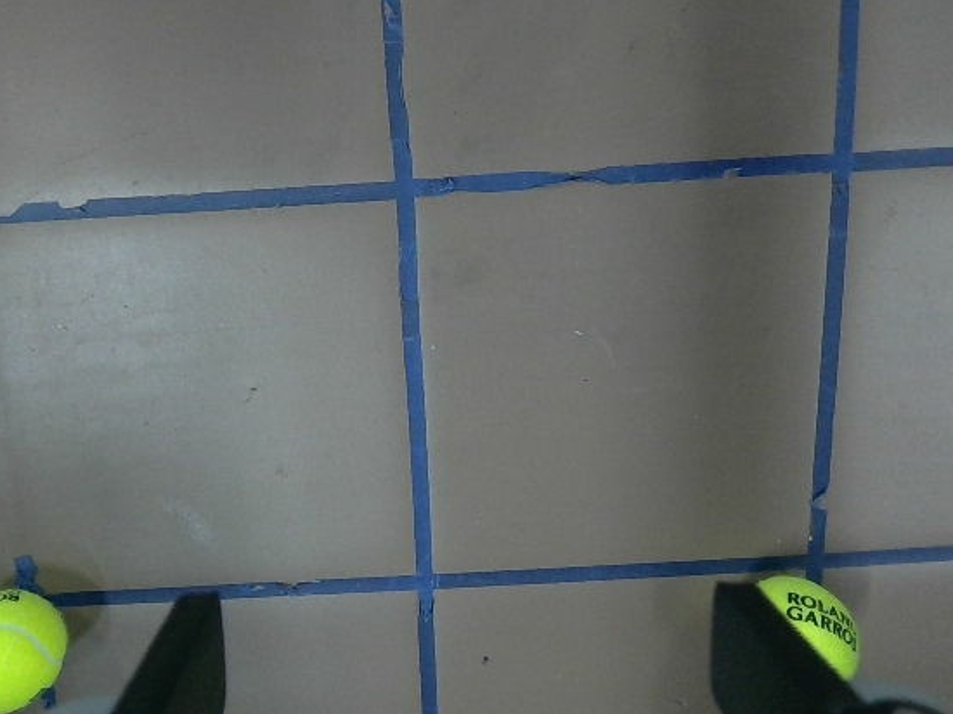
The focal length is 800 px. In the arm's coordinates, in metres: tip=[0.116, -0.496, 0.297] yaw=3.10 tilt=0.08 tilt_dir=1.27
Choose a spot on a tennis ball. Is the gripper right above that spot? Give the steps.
Tennis ball: pixel (0, 654)
Where the gripper would land: (435, 332)
Error right in the picture ≈ -0.241 m
Error up in the picture ≈ -0.167 m
Picture right, in the arm's axes = (cos(yaw), sin(yaw)) = (cos(3.10), sin(3.10)) = (-0.999, 0.042)
Picture up, in the arm's axes = (-sin(yaw), cos(yaw)) = (-0.042, -0.999)
Move = error right × picture right + error up × picture up = -0.241 × (-0.999, 0.042) + (-0.167) × (-0.042, -0.999) = (0.248, 0.157) m
Goal = tip + move = (0.116, -0.496) + (0.248, 0.157) = (0.364, -0.339) m
Length of the move = √(0.248² + 0.157²) = 0.294 m
Lined up (within 0.02 m)? 0.294 ≥ 0.02, so no
